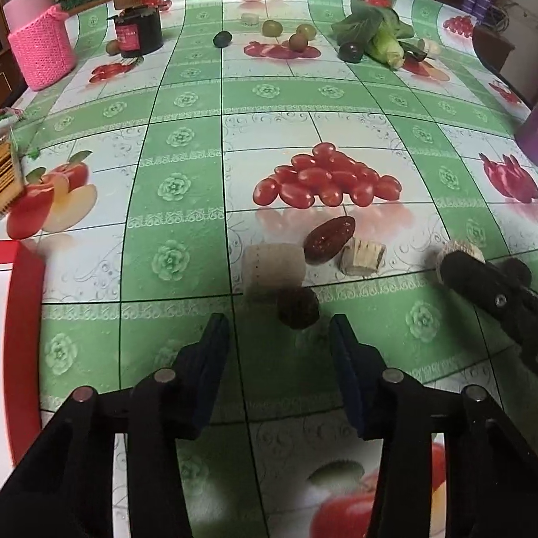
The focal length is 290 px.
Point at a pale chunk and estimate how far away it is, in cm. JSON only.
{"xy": [362, 256], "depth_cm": 12.8}
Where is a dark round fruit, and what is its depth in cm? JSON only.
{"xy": [297, 307], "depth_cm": 12.6}
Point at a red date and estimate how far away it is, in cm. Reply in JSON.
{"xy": [329, 234], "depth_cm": 13.8}
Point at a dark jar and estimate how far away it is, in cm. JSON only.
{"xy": [139, 30], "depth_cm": 23.4}
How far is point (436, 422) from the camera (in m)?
0.06
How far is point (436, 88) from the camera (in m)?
0.27
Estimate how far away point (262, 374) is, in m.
0.12
